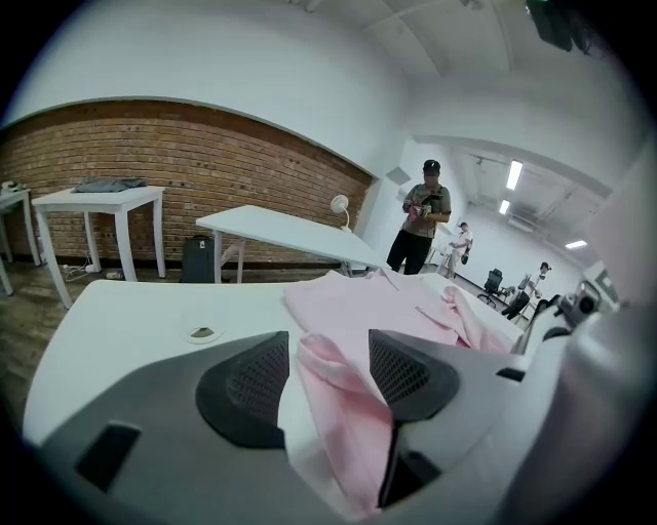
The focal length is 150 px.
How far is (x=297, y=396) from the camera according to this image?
0.374 ft

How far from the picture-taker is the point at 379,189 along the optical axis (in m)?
1.845

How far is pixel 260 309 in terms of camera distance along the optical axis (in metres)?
0.199

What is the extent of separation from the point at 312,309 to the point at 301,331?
42mm

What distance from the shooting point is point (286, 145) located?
3.945 ft

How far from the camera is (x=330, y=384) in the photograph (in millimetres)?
133

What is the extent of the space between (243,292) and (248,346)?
0.177 meters

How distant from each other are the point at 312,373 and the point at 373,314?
0.152 metres

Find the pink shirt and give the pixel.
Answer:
(353, 410)

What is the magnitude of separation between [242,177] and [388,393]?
154.0 centimetres

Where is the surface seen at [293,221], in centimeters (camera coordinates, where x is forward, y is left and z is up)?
(88.2, 21.0, 22.2)

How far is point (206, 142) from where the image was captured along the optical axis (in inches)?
33.12

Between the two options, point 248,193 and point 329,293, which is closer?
point 329,293

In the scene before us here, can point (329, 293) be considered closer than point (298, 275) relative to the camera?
Yes

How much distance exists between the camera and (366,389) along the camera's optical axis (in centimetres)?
13.0

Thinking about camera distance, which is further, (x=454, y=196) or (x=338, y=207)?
(x=454, y=196)

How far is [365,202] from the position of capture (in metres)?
2.015

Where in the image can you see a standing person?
(421, 221)

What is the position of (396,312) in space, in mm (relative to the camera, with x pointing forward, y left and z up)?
(286, -135, -105)
